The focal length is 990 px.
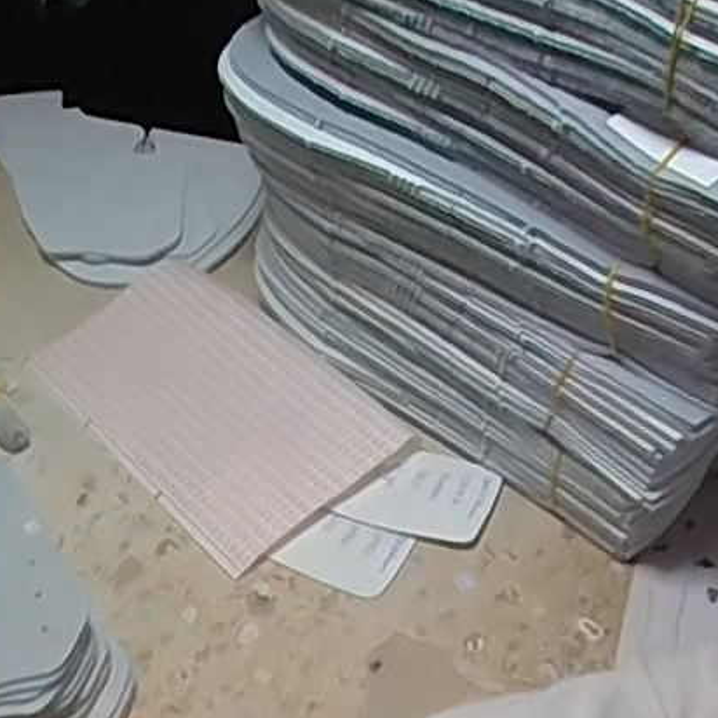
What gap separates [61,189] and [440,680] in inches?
17.29

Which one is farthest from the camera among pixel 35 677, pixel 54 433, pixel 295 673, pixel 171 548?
pixel 54 433

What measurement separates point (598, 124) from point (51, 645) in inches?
10.62

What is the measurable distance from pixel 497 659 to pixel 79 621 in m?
0.169

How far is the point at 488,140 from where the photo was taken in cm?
36.9

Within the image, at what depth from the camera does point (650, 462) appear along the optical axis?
384 mm

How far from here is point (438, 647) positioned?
0.415 meters

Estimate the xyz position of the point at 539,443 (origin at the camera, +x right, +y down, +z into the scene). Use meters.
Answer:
(0.080, 0.037, 0.438)

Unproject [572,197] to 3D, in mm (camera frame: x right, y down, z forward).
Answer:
(75, -57, 351)

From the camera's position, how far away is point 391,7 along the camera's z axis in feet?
1.203

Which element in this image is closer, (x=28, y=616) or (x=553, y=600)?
(x=28, y=616)

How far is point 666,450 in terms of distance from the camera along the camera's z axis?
0.375 meters

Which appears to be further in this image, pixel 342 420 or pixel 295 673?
pixel 342 420

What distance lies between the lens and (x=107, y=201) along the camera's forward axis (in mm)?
660

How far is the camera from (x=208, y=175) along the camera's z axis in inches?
25.97

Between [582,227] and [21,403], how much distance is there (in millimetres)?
324

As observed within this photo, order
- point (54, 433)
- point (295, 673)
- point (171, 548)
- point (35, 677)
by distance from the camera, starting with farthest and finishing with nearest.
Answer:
point (54, 433), point (171, 548), point (295, 673), point (35, 677)

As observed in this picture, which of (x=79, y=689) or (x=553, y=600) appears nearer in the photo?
(x=79, y=689)

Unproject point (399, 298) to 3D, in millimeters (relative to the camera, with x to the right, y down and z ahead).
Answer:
(19, -28, 466)

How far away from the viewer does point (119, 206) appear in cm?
65.2

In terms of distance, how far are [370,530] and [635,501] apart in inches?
4.82

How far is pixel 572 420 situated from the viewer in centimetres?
41.0

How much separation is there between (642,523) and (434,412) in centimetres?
11.9
